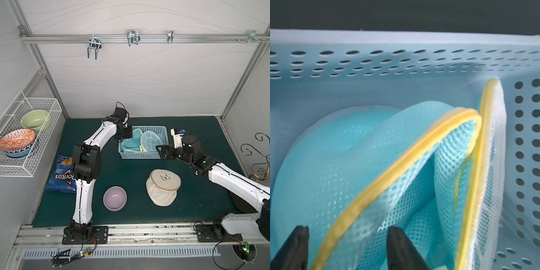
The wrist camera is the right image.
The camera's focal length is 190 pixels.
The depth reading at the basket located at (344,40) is 0.088m.
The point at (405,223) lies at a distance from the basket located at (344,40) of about 0.138m.
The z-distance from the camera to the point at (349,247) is 0.075m.
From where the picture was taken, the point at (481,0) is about 0.249m away.
